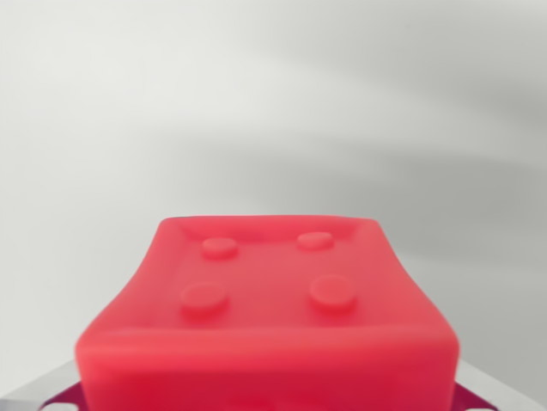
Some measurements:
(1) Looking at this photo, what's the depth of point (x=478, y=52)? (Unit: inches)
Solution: 8.7 inches
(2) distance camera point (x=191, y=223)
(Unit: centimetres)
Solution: 10.0 centimetres
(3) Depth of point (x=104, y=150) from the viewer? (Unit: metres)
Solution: 0.238 metres
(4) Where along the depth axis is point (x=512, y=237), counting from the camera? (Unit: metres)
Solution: 0.248 metres
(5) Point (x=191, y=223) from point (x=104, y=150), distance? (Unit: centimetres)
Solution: 16.0 centimetres
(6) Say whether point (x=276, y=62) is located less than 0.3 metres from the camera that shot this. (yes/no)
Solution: Yes
